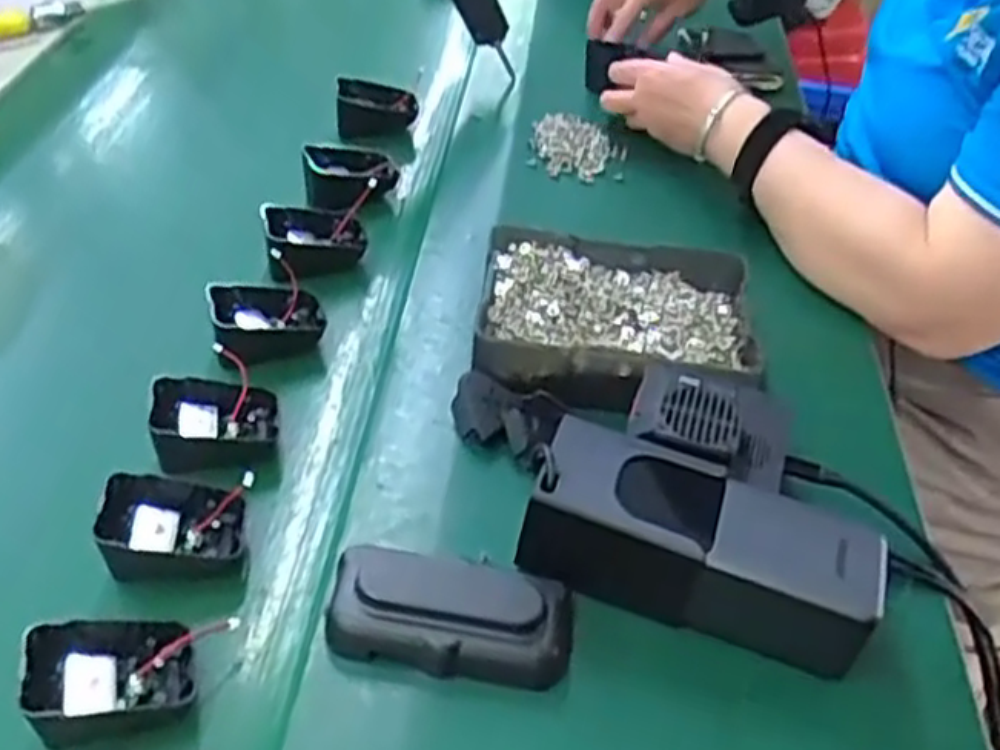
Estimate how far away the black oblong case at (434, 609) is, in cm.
44.5
